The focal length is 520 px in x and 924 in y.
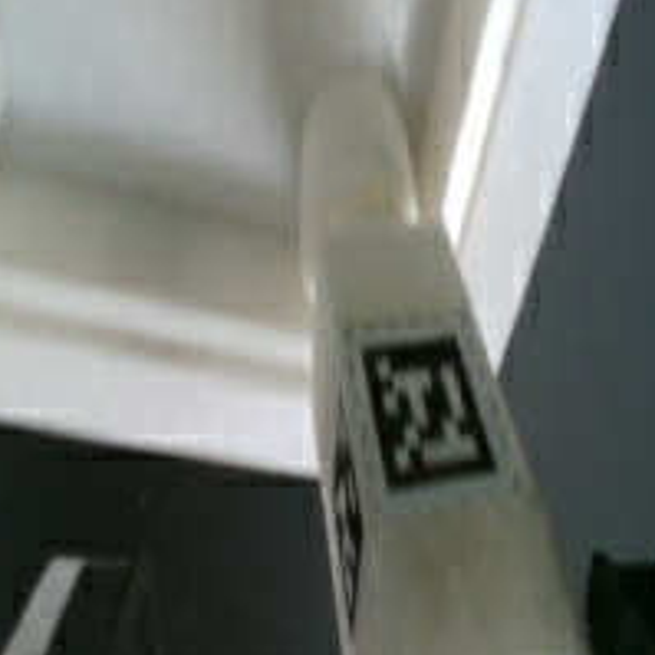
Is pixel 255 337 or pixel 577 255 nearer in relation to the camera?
pixel 255 337

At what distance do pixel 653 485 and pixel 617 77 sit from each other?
14.2 cm

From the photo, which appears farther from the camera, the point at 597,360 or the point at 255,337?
the point at 597,360

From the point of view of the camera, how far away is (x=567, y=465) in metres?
0.243

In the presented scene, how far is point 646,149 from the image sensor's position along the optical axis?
6.91 inches

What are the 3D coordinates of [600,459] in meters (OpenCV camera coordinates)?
(0.127, 0.035, 0.242)

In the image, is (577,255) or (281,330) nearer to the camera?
(281,330)

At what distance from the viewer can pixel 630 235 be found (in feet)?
0.624

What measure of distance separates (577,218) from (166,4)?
0.142m

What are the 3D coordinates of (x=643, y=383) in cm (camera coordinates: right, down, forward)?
(13.5, 1.3, 22.1)

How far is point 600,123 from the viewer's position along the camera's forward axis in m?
0.170

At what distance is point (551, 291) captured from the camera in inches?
7.79

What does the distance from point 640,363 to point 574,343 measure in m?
0.032

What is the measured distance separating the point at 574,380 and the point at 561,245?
0.046 m

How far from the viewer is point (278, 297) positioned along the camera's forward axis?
138 mm

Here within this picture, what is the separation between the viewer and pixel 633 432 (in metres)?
0.234

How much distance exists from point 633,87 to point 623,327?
64 millimetres

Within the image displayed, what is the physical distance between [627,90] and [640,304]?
2.36 inches

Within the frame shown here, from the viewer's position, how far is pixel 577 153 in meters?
0.173

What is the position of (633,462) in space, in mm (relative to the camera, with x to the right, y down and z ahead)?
(144, 36, 243)

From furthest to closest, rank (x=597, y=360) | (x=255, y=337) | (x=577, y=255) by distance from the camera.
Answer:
(x=597, y=360) > (x=577, y=255) > (x=255, y=337)

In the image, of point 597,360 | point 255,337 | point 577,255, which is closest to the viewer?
point 255,337

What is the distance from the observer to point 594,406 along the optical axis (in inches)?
8.87
